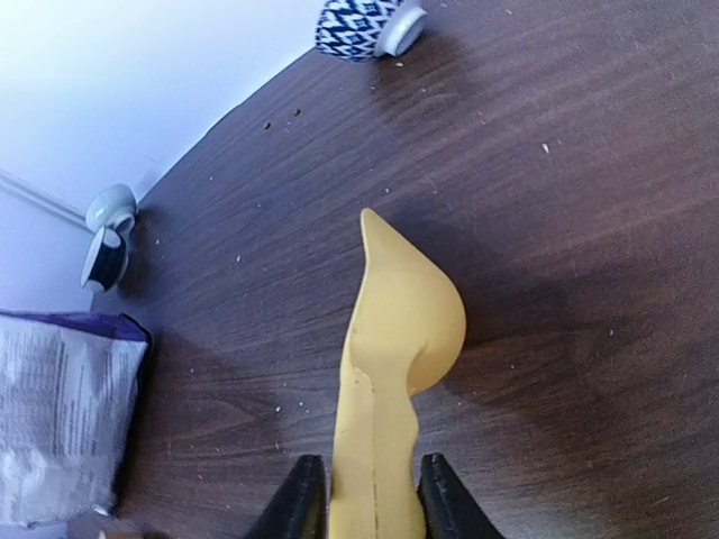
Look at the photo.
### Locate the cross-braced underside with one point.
I don't see any cross-braced underside in this image.

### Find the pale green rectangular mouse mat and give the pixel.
I can't spot any pale green rectangular mouse mat.

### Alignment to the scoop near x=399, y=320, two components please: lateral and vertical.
I'd say 1.0 cm to the right and 1.8 cm up.

